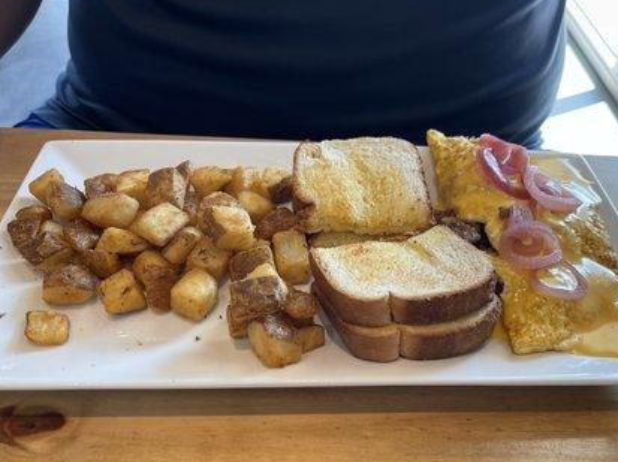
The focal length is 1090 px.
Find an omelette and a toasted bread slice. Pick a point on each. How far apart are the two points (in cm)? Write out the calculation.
Omelette: pixel (576, 244), depth: about 66.9 cm
Toasted bread slice: pixel (404, 278), depth: about 63.0 cm
Offset across the image: about 10.9 cm
Depth offset = 66.9 - 63.0 = 3.9 cm
Distance = sqrt(offset across the image^2 + depth offset^2) = sqrt(10.9^2 + 3.9^2) = 11.6 cm
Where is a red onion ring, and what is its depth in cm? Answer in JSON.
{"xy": [561, 290], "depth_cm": 64.1}
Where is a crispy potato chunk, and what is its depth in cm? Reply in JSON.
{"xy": [160, 223], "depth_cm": 64.2}
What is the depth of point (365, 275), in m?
0.629
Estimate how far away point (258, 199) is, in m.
0.692
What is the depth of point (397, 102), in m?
0.813
